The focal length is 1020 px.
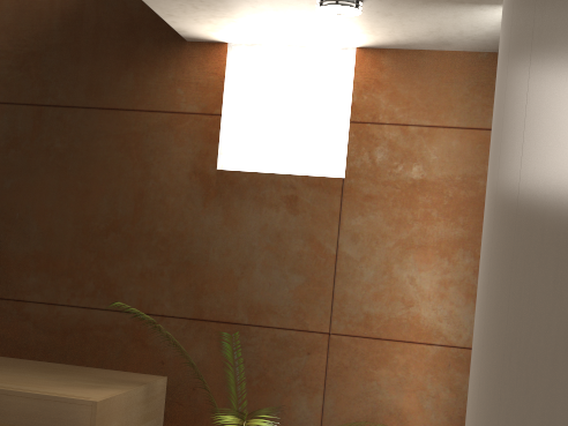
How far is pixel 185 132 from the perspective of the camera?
486 cm

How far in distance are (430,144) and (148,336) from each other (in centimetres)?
158

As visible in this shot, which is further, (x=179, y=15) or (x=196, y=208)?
(x=196, y=208)

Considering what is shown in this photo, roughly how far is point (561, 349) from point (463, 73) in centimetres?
402

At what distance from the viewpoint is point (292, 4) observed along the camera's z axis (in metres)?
4.06

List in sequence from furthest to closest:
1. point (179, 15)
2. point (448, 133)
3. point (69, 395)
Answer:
point (448, 133)
point (179, 15)
point (69, 395)

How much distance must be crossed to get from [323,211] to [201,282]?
662 millimetres

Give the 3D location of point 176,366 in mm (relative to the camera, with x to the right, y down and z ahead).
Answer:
(-510, 727, 4802)

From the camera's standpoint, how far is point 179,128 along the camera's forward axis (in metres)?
4.87

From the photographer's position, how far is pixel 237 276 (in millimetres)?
4783

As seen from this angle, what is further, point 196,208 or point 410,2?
point 196,208

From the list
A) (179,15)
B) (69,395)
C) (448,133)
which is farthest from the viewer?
(448,133)

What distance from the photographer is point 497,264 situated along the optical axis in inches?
76.0

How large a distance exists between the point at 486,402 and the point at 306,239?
292 centimetres

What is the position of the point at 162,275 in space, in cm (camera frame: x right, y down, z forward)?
(-58, 30, 484)

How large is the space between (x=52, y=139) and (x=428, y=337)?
6.66 feet

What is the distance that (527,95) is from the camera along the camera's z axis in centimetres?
149

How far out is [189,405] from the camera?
188 inches

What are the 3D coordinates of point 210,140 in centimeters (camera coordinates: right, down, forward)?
(-35, -34, 484)

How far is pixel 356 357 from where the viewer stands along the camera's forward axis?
4677 mm

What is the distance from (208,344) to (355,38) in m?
1.55

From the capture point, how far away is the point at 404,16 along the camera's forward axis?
4144mm

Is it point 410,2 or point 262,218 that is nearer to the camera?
point 410,2
